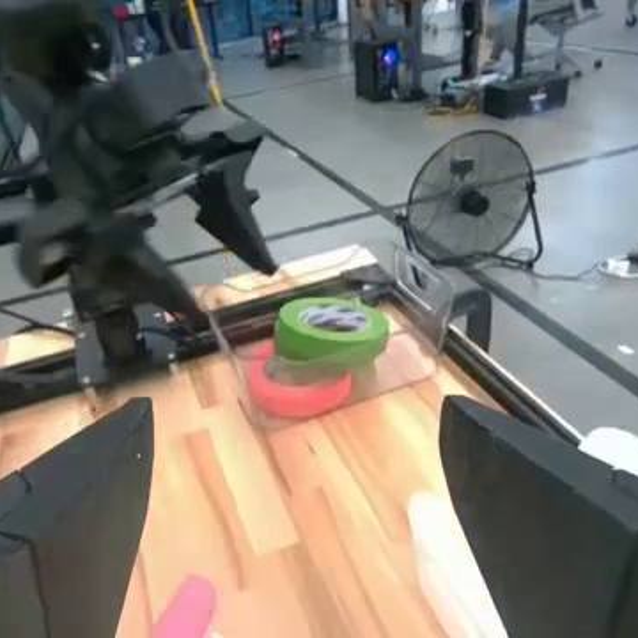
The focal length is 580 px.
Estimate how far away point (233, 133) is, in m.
0.37
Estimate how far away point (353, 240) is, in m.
2.88
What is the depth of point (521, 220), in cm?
234.7
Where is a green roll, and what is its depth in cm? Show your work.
Location: (332, 330)
Opposite edges: (275, 324), (388, 338)
Apparent size = √((388 − 275)² + (338 − 324)²) = 114 px
True size ≈ 12.1 cm
Depth = focal length × true size ÷ apparent size = 580 × 12.1 ÷ 114 = 61.6 cm
